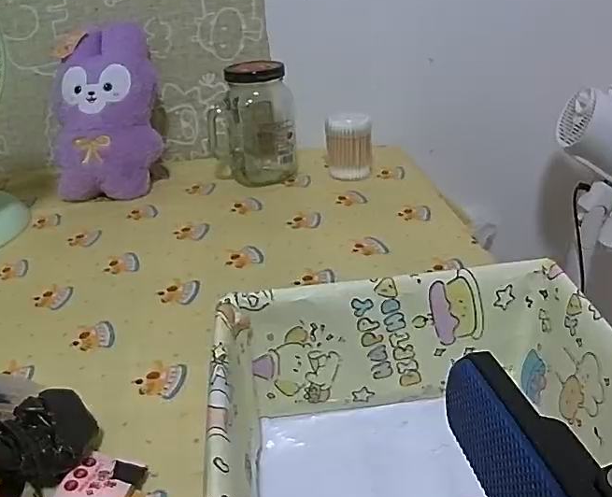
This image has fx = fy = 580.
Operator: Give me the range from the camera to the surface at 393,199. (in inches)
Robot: 25.3 inches
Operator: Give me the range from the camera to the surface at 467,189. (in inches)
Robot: 34.6 inches
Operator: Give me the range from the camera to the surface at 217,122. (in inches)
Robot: 30.4 inches
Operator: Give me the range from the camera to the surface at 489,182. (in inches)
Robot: 34.7 inches
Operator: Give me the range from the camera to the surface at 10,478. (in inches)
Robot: 10.8 inches
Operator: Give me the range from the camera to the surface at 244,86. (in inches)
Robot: 25.3 inches
